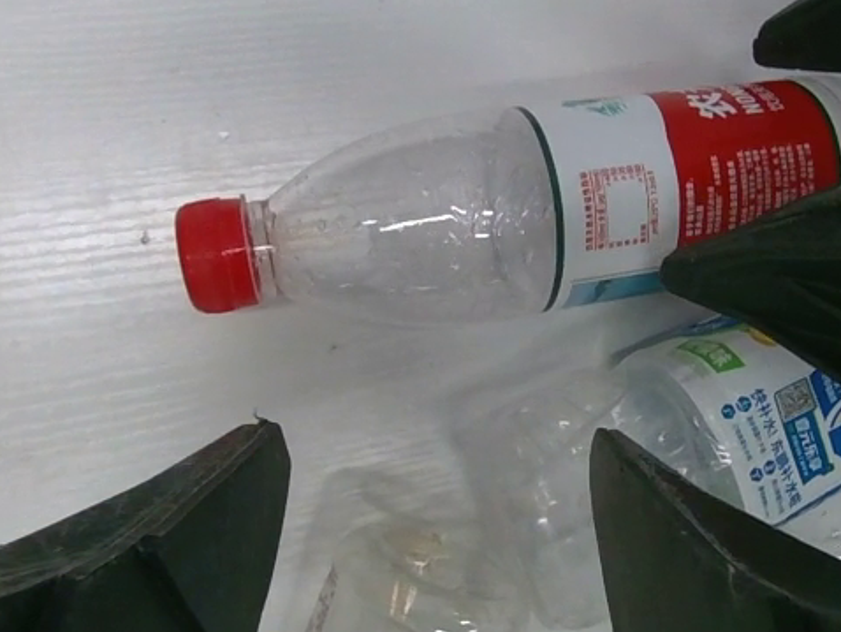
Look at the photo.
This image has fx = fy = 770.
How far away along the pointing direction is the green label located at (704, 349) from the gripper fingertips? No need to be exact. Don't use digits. Seven centimetres.
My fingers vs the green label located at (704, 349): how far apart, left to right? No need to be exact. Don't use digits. Right by eight centimetres.
